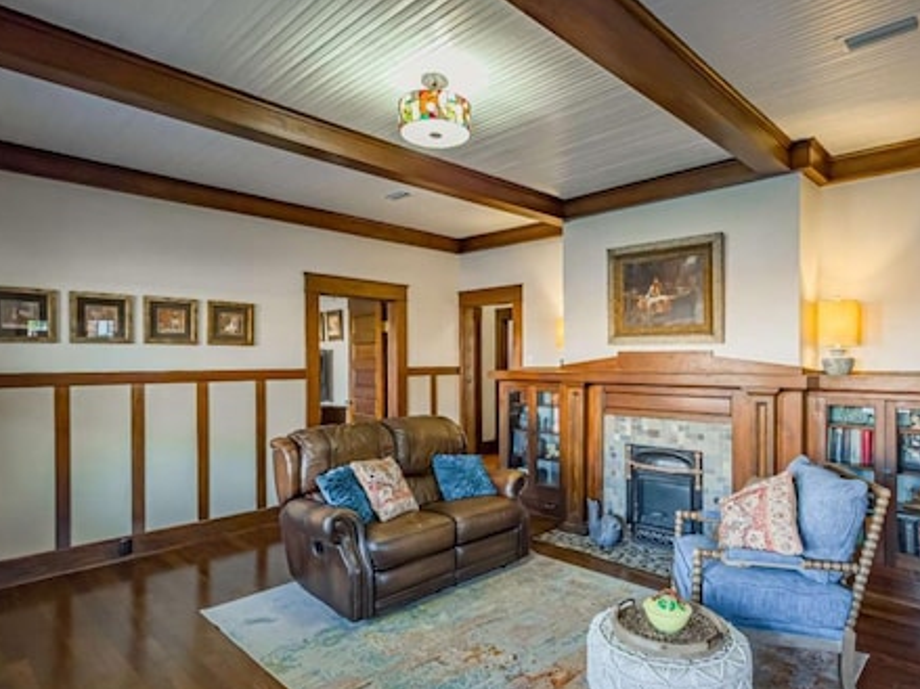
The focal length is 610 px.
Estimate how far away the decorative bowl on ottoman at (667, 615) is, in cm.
223.0
